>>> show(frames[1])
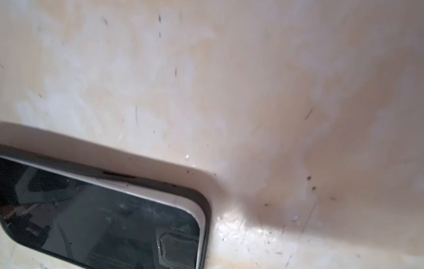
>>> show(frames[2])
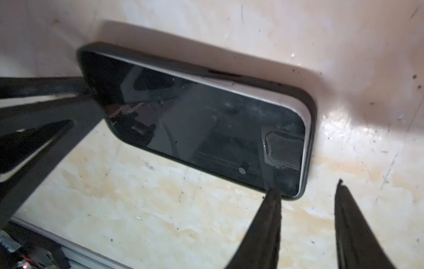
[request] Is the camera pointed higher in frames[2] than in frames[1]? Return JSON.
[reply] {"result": "no"}
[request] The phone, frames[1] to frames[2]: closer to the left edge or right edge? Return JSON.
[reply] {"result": "right edge"}
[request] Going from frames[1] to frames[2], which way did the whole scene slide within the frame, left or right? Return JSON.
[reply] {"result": "right"}
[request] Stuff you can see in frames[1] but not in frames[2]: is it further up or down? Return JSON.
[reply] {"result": "up"}
